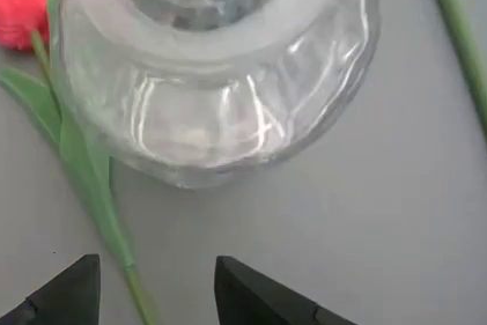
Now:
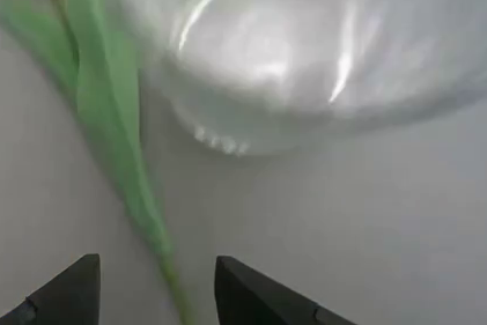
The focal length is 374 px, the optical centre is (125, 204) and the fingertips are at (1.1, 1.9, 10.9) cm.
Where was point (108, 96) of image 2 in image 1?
[83, 149]
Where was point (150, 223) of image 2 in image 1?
[116, 241]
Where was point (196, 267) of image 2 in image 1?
[157, 279]
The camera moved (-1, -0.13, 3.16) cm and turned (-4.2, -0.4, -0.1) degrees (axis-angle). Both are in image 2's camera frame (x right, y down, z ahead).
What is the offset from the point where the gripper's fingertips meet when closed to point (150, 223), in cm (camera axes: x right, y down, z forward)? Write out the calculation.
Match in image 1: (116, 241)
Lens distortion: small
With the camera's turn undone = (116, 241) rotated by (4.2, 0.4, 0.1) degrees = (119, 213)
Parallax in x = 119 − 150 = -31 px
Pixels from centre = 119 − 125 = -6 px
Depth = (focal length × move right − pixels from centre × move ahead) ÷ parallax = (374 × (-1) − (-6) × 3.16) ÷ (-31) = (-374 − (-18.96)) ÷ (-31) = -355.04 ÷ (-31) = 11.5 cm
Right of the camera = (x − centre x) × depth ÷ focal length = (150 − 125) × 11.5 ÷ 374 = 0.8 cm
Down from the camera = (y − centre y) × depth ÷ focal length = (223 − 204) × 11.5 ÷ 374 = 0.6 cm
From the fingertips = (right, down, depth) − fingertips = (0.8, 0.6, 11.5) − (1.1, 1.9, 10.9) = (-0.3, -1.3, 0.6) cm
Between the fingers? maybe
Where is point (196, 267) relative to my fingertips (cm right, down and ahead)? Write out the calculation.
Match in image 1: (157, 279)
Lens distortion: small
With the camera's turn undone = (157, 279) rotated by (4.2, 0.4, 0.1) degrees = (159, 251)
Parallax in x = 159 − 196 = -37 px
Pixels from centre = 159 − 125 = 34 px
Depth = (focal length × move right − pixels from centre × move ahead) ÷ parallax = (374 × (-1) − 34 × 3.16) ÷ (-37) = (-374 − 107.44) ÷ (-37) = -481.44 ÷ (-37) = 13.0 cm
Right of the camera = (x − centre x) × depth ÷ focal length = (196 − 125) × 13.0 ÷ 374 = 2.5 cm
Down from the camera = (y − centre y) × depth ÷ focal length = (267 − 204) × 13.0 ÷ 374 = 2.2 cm
From the fingertips = (right, down, depth) − fingertips = (2.5, 2.2, 13.0) − (1.1, 1.9, 10.9) = (1.4, 0.3, 2.1) cm
Between the fingers? no
